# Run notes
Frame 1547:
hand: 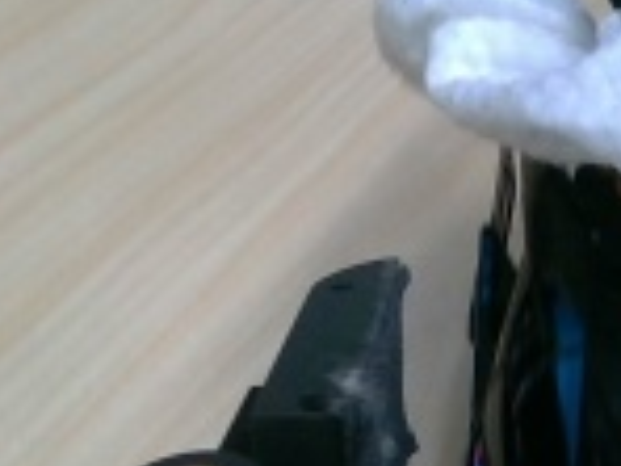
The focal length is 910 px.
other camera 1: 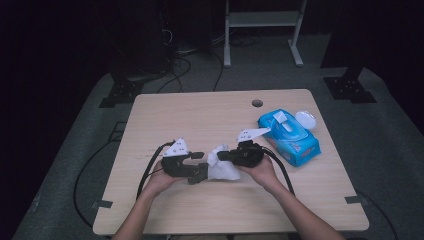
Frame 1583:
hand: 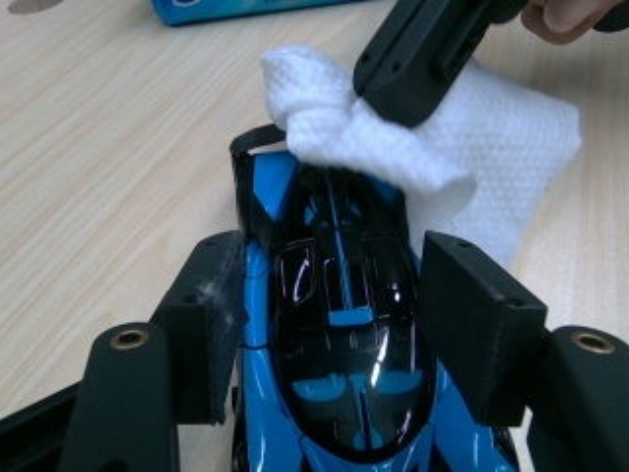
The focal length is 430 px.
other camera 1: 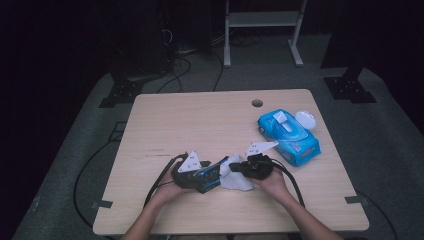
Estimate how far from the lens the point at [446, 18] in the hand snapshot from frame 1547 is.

Around 5.0 in.

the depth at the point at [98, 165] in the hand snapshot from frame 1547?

Around 10.1 in.

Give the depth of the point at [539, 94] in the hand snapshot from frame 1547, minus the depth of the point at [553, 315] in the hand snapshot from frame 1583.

-1.3 in.

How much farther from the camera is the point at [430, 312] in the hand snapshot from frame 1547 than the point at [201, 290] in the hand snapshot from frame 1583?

5.4 in.

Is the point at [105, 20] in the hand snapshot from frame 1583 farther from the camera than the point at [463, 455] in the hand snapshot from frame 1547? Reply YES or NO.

YES.

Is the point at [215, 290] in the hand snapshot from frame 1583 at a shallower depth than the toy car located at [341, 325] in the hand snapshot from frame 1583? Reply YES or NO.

YES.

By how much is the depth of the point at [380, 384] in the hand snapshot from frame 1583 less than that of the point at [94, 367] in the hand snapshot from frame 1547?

4.0 in.

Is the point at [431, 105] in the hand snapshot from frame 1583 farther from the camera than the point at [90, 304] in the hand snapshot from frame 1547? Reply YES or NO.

NO.

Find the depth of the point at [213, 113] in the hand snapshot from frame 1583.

Around 9.0 in.

